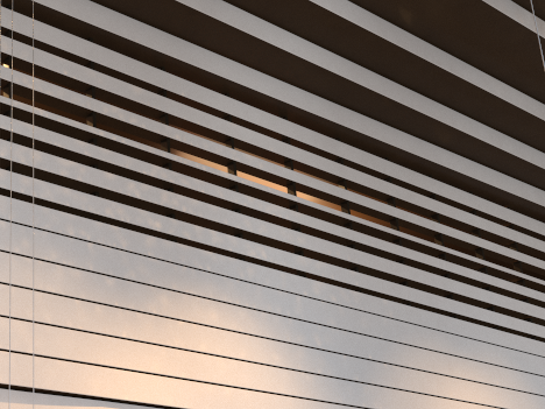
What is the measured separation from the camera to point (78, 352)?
5.46m

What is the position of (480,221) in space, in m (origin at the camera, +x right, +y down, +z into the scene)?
(1.82, 0.16, 9.18)

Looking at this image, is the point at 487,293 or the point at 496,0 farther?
the point at 487,293

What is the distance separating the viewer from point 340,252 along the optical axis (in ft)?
24.6

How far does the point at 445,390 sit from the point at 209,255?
8.07 feet

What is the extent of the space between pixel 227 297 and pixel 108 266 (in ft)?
3.08

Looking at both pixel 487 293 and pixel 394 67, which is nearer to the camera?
pixel 394 67

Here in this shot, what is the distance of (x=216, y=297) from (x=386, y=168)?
253 cm

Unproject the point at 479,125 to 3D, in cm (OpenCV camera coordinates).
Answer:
(173, -66, 882)

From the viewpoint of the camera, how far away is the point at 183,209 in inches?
254

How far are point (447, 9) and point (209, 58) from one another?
1824mm

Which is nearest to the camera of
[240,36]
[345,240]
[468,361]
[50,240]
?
[50,240]

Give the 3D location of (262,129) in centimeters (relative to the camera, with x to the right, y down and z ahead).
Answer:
(-8, -54, 748)

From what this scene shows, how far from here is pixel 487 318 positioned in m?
8.65

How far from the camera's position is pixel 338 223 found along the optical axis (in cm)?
780

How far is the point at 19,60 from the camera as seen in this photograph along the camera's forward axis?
19.7 feet

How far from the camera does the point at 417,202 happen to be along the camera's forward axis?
8552 millimetres

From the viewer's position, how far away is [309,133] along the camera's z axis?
7797mm

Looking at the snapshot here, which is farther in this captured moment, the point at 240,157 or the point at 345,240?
the point at 345,240

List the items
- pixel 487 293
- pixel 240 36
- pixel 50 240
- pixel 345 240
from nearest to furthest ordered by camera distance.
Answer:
pixel 50 240 < pixel 240 36 < pixel 345 240 < pixel 487 293

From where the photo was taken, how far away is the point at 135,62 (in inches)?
263

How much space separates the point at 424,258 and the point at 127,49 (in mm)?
3038

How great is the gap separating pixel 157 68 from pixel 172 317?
1.81m
